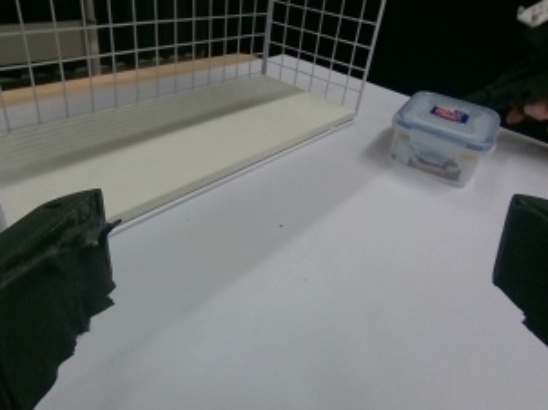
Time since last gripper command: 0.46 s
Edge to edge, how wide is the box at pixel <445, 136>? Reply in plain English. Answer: Somewhere near 8.9 cm.
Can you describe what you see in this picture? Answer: A clear plastic container with a blue-edged lid sits on a white table beside a white wire rack, with dark gripper fingers at both sides of the view.
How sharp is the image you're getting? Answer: Slightly soft and grainy
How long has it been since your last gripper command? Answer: 0.46 s
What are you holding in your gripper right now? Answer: Nothing
